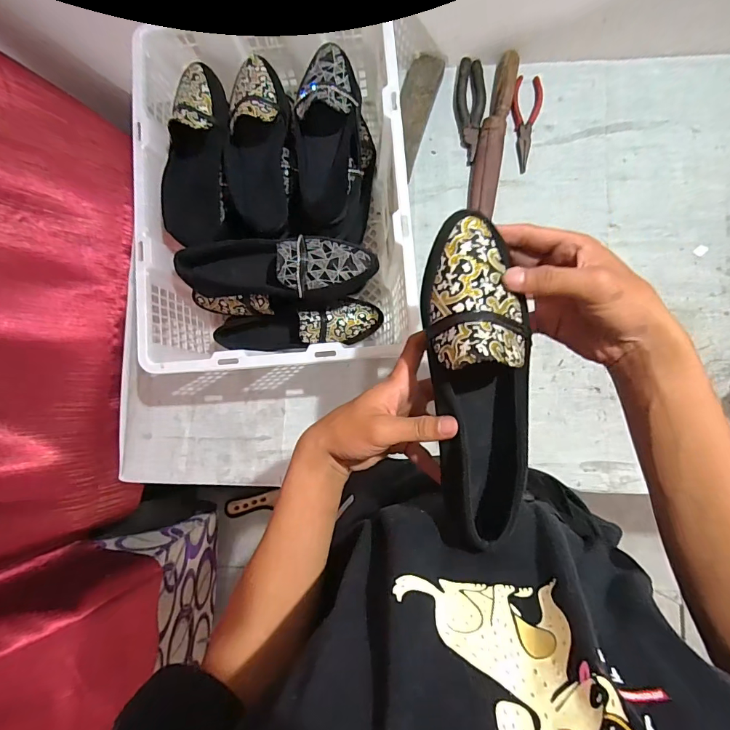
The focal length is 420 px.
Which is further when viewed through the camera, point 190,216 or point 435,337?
point 190,216

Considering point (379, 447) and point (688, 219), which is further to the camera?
point (688, 219)

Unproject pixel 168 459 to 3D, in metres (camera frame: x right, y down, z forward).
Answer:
(-0.313, 0.151, 0.661)

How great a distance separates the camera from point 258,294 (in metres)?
0.58

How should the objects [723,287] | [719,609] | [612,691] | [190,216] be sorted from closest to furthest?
1. [612,691]
2. [719,609]
3. [190,216]
4. [723,287]

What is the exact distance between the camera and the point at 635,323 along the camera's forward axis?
0.967ft

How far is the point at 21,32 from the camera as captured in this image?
626 mm

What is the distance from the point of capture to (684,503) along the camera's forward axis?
0.978 ft

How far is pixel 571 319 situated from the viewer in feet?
1.14

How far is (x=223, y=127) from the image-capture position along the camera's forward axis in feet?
1.81

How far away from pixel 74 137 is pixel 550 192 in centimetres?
74.2

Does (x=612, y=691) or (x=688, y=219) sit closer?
(x=612, y=691)

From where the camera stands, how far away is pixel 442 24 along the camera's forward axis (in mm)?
625

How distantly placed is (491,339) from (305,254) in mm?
306

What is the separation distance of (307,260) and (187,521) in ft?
2.74

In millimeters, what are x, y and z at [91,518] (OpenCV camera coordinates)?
(-477, 269, 727)

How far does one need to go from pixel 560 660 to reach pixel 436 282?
0.24 metres

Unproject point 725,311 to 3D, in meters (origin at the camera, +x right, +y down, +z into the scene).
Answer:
(0.532, -0.079, 0.615)

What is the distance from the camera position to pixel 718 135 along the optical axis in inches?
25.10

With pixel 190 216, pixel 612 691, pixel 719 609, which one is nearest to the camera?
pixel 612 691

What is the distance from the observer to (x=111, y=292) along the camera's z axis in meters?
0.69

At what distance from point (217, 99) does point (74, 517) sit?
689 mm

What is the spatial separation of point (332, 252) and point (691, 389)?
394 mm
